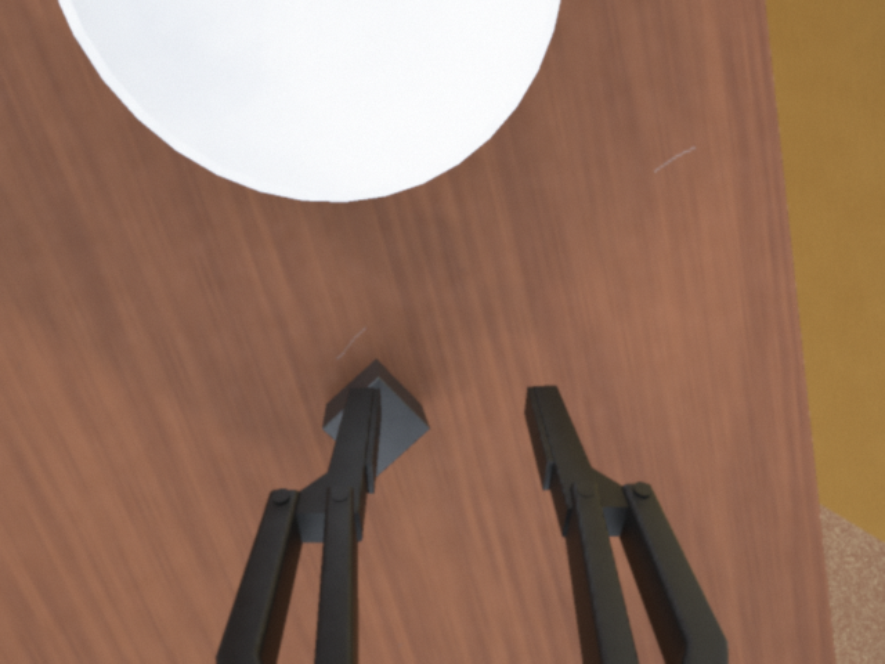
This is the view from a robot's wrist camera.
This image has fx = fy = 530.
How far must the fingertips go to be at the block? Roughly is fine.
About 3 cm
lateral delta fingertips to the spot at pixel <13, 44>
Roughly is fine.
Left: 15 cm
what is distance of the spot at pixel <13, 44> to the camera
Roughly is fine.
About 18 cm
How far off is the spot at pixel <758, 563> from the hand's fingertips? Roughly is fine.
About 21 cm
